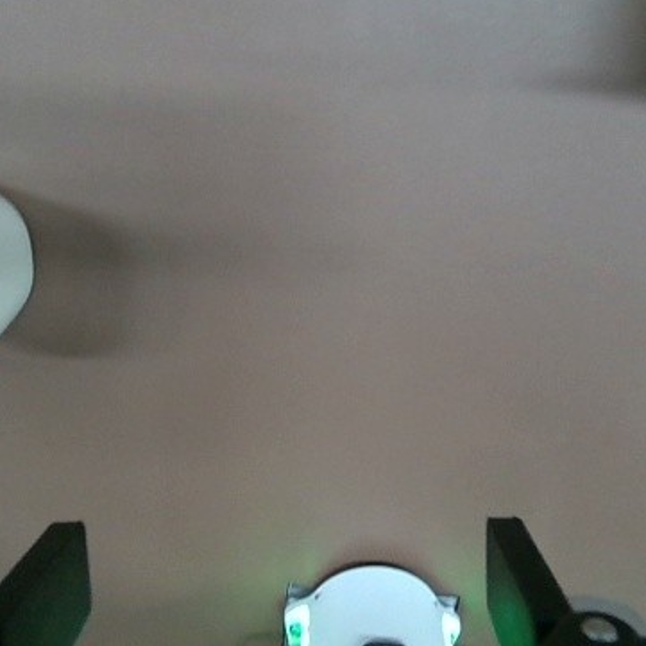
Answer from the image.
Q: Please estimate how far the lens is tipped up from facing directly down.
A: About 25 degrees.
